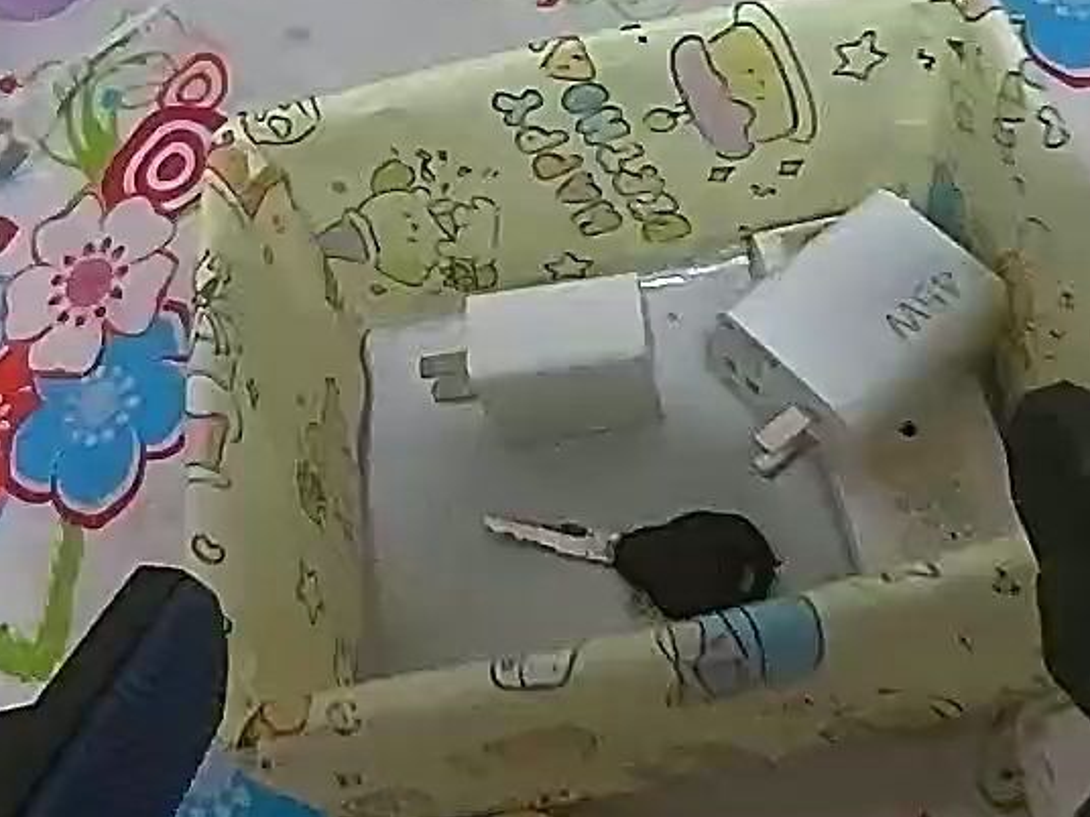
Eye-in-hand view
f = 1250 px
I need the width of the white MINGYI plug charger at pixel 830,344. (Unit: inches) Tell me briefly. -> Just about 1.8 in.
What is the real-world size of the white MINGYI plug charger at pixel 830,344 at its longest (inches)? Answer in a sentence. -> I'd say 2.6 in.
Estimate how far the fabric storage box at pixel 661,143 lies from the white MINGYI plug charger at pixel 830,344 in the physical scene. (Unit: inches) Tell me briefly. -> 2.8 in or so.
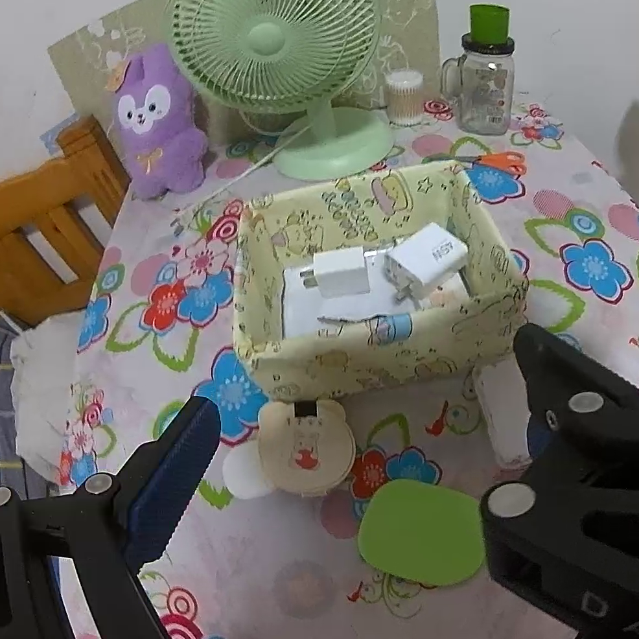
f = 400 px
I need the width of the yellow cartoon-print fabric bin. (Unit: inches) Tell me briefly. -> Just about 7.8 in.
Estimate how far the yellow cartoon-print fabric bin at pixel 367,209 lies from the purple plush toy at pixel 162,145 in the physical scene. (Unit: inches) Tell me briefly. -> 13.2 in or so.
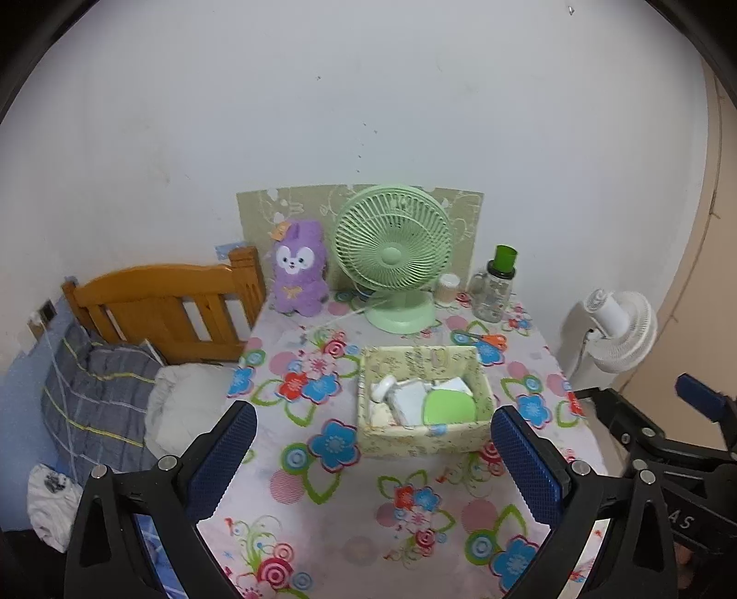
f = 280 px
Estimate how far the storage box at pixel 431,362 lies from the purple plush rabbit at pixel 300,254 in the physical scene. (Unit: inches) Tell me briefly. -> 14.7 in or so.
